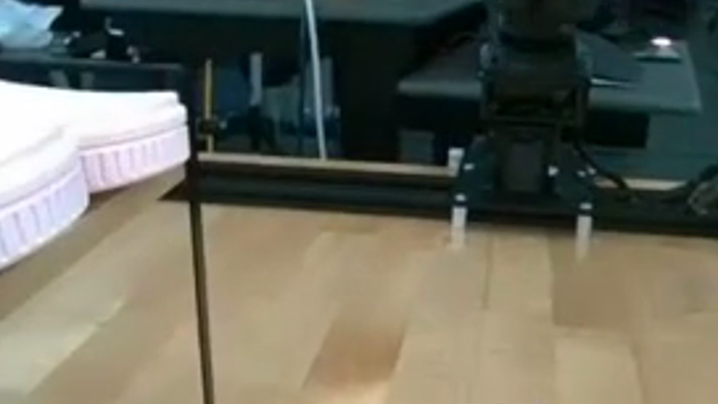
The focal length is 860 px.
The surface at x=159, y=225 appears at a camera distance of 70.9 cm.
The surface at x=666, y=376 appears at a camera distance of 47.9 cm.
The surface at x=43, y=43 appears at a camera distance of 195.7 cm.
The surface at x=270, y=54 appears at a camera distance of 111.6 cm.
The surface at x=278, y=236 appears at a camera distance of 69.5 cm.
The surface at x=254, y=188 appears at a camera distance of 77.8 cm.
